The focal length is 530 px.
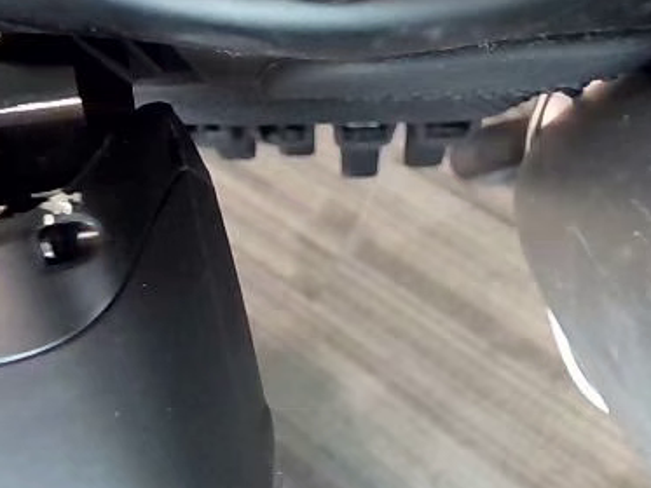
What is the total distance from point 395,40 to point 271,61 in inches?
0.79

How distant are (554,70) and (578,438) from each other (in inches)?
26.31

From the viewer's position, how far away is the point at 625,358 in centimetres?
9.5

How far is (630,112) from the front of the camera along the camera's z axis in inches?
3.50

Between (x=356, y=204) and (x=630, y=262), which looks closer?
(x=630, y=262)

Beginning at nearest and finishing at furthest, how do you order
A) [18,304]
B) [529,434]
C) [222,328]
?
[18,304]
[222,328]
[529,434]

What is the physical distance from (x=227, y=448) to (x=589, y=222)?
0.075 meters

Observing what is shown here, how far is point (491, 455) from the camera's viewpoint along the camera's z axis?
65.3cm

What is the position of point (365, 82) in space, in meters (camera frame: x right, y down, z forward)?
(0.006, -0.023, 0.073)

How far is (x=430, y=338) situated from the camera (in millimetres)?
656

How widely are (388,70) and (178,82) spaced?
29mm

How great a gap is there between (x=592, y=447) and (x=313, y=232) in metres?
0.401

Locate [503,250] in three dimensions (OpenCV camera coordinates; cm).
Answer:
(20.6, 0.6, 62.8)

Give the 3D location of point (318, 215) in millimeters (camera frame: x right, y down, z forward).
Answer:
(-9, -37, 671)

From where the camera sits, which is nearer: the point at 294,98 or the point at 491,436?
the point at 294,98

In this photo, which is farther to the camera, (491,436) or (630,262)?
(491,436)

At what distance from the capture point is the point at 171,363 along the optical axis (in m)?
0.058

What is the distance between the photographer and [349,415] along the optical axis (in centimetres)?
68.1

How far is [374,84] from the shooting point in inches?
2.88

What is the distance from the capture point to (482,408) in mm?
652

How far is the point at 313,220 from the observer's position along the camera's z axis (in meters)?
0.672

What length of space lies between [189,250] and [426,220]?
0.601m

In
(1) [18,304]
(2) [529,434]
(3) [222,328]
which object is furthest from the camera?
(2) [529,434]
